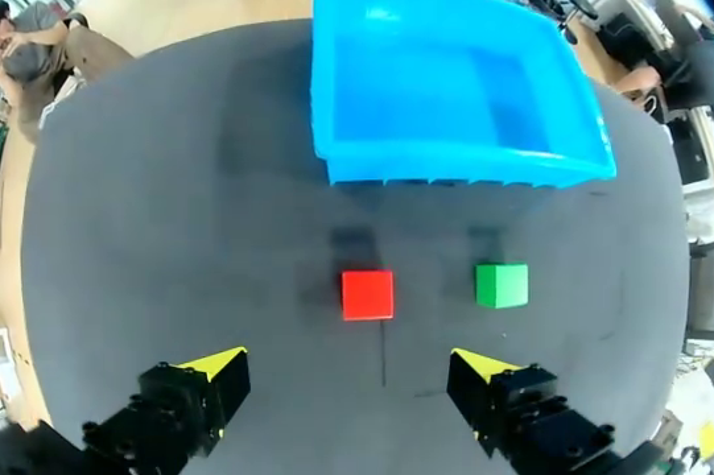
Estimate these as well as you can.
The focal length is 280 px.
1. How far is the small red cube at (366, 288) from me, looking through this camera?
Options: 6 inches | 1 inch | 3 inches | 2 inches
6 inches
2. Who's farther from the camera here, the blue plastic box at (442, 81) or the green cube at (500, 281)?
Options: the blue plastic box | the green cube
the blue plastic box
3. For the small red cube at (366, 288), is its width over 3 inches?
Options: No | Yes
No
